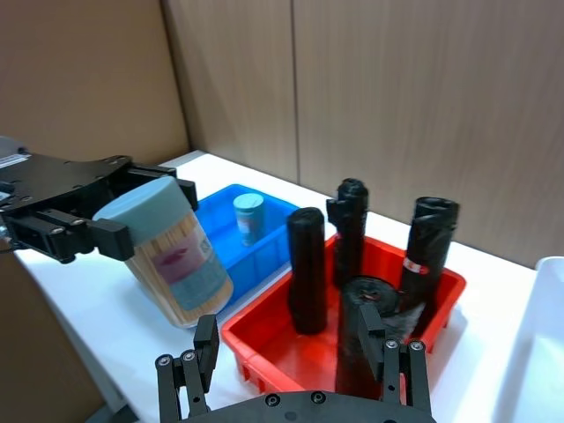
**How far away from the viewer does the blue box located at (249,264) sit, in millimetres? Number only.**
487

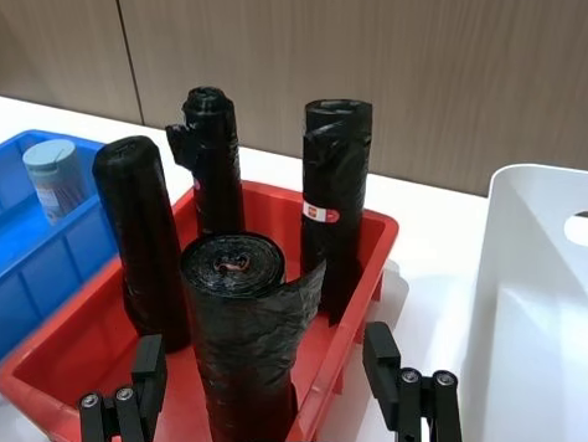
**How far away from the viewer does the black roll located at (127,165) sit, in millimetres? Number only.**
283

